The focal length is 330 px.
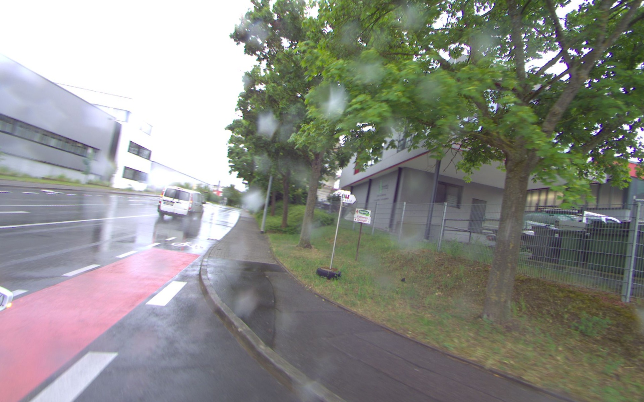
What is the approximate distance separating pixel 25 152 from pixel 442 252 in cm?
3718

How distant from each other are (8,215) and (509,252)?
1356 centimetres

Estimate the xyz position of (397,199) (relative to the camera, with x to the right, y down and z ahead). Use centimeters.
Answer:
(415, -56, 1840)

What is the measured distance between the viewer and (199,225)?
1929 cm

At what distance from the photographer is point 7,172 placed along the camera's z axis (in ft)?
87.0

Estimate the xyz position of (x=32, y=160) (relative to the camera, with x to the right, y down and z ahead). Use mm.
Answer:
(-27475, -4510, 31278)

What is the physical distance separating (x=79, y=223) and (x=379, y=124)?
11276 millimetres

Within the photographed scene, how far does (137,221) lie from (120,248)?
7137 millimetres

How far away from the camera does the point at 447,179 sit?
18444 millimetres

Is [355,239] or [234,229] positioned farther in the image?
[234,229]

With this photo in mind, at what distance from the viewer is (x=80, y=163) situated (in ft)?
123

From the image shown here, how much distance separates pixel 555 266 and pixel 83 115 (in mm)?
44605

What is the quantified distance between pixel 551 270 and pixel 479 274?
5.61ft

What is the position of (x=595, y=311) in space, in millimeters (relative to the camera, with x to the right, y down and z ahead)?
(4260, 1532, 5177)

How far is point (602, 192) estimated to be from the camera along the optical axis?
22.5 m

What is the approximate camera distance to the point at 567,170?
4.20 m

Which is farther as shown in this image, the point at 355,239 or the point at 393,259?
the point at 355,239

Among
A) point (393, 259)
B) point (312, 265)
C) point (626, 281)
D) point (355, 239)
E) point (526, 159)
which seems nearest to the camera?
point (526, 159)

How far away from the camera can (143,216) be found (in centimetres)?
1789

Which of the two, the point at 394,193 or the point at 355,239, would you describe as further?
the point at 394,193

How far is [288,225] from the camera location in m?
20.6

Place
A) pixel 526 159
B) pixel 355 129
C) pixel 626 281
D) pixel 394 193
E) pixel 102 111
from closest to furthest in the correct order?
pixel 355 129 → pixel 526 159 → pixel 626 281 → pixel 394 193 → pixel 102 111

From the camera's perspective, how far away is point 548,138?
3908mm
